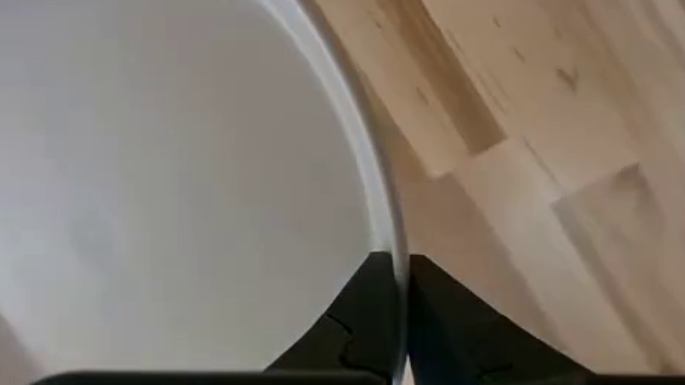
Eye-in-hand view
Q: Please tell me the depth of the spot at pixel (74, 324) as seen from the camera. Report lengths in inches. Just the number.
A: 6.1
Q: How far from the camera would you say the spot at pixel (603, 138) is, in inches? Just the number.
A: 8.8
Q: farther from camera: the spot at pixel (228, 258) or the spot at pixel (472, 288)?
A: spot at pixel (472, 288)
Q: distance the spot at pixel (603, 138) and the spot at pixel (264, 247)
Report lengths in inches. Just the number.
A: 7.0
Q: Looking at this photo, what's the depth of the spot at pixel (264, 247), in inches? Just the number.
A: 4.9
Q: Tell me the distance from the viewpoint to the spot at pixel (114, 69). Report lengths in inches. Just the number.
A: 5.0
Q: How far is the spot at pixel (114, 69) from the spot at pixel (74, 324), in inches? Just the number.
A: 3.3
